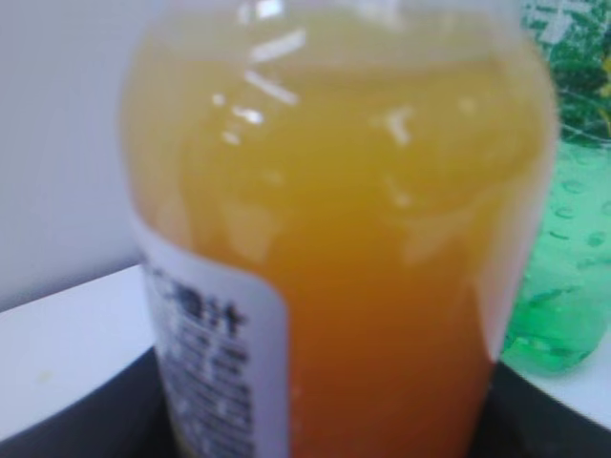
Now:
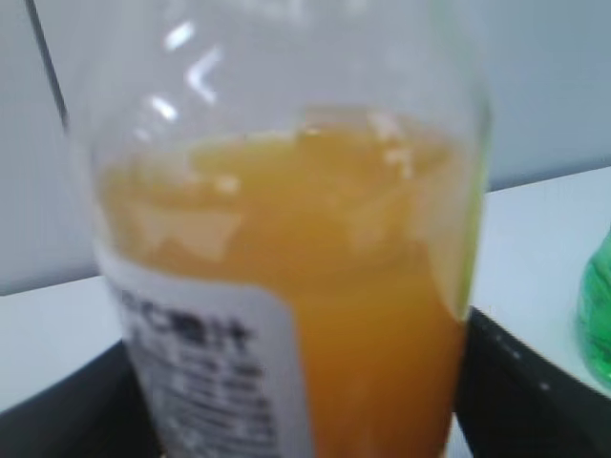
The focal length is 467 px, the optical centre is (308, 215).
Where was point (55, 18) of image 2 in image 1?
out of view
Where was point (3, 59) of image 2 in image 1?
out of view
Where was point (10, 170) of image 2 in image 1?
out of view
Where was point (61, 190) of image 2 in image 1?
out of view
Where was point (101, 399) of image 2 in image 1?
on the gripper
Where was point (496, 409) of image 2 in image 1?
on the gripper
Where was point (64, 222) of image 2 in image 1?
out of view
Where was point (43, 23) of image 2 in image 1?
out of view
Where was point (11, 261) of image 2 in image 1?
out of view
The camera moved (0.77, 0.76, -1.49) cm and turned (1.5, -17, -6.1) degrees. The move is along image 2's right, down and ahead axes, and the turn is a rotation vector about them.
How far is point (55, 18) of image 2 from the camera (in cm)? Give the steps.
Same point in image 1: out of view, so can't triangulate
Depth: about 17.6 cm
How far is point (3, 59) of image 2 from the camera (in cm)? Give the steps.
Same point in image 1: out of view, so can't triangulate
Depth: about 17.4 cm
